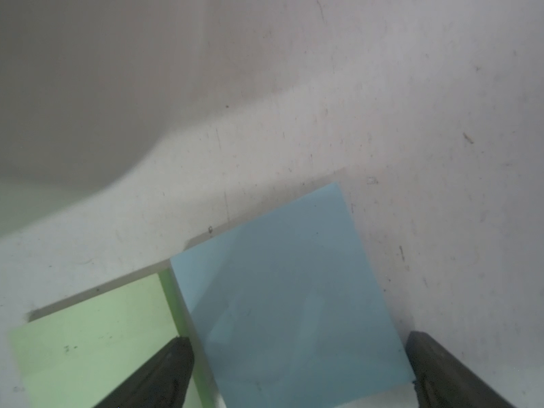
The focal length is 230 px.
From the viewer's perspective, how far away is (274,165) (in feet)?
0.321

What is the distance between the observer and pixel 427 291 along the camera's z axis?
0.299 feet

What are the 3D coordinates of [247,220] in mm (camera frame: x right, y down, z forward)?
(-10, 7, 99)

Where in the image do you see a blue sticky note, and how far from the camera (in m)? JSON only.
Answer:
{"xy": [288, 290], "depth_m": 0.090}

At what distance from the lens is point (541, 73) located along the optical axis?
89 mm

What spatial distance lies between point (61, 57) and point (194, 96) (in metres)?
0.063

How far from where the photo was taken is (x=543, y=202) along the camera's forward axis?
0.286 feet

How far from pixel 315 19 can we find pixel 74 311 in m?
0.160

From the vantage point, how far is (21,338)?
109 millimetres

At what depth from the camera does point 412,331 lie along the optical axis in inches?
3.43

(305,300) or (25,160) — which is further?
(25,160)

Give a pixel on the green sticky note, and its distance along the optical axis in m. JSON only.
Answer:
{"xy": [90, 353], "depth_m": 0.104}

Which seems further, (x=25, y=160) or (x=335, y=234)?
(x=25, y=160)

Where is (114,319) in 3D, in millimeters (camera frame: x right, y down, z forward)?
(-71, 49, 104)

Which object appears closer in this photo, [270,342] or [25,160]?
[270,342]

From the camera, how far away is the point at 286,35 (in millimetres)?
98

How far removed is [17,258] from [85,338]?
4.8 centimetres

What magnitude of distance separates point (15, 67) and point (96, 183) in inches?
2.41

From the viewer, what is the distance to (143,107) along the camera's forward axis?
0.342 feet
